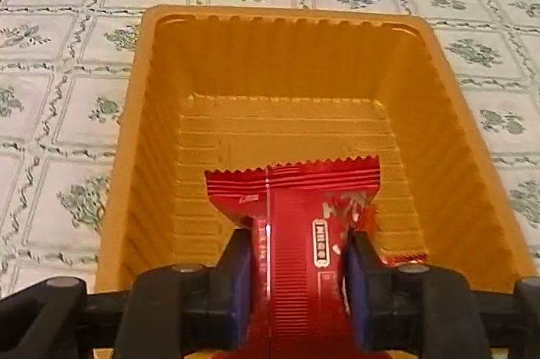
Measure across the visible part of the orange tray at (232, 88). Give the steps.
Physical size ≈ 21.5 cm
Edge pixels: (117, 148), (485, 149)
Apparent size = √((485 − 117)² + (149 − 148)²) = 368 px
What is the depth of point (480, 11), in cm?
57.5
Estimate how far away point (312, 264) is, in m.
0.140
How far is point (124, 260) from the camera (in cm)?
25.1
